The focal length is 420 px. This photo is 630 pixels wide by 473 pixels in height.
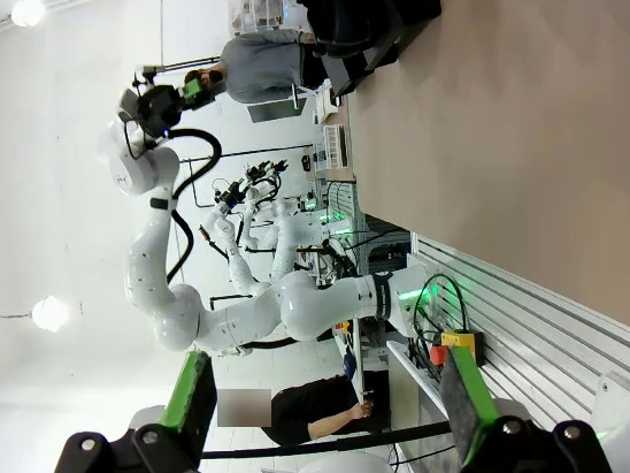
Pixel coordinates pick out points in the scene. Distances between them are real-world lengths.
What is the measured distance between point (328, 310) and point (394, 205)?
1.076ft

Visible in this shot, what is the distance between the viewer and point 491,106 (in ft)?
1.396

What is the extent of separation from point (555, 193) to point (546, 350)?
13.40 inches

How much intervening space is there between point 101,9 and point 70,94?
1.268 meters

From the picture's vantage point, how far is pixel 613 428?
35.1 centimetres

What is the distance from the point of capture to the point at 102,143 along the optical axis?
83.2 centimetres

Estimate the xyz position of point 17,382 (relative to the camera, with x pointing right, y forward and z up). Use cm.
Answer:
(-368.6, 399.3, -179.0)

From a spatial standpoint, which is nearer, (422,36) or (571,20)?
(571,20)

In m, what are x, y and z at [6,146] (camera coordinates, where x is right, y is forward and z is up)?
(-3.974, 4.232, 1.177)

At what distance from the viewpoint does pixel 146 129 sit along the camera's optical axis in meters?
0.776

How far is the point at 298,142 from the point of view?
4.788 m

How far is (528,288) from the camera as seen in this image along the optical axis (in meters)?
0.607

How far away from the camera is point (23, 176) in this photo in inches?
171.73

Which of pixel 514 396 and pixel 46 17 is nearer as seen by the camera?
pixel 514 396

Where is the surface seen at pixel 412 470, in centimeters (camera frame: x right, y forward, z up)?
(32.0, 119.2, -76.5)

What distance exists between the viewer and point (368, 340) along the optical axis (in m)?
2.200

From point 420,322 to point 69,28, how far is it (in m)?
5.724

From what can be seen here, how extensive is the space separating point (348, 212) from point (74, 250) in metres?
4.008

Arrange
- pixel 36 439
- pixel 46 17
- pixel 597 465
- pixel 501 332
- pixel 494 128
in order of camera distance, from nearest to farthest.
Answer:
pixel 597 465
pixel 494 128
pixel 501 332
pixel 36 439
pixel 46 17

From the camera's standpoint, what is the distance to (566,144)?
30.9cm

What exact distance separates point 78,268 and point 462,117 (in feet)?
17.349

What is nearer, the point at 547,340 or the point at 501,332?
the point at 547,340

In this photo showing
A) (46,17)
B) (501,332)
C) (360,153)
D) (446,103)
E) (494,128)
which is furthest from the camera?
(46,17)
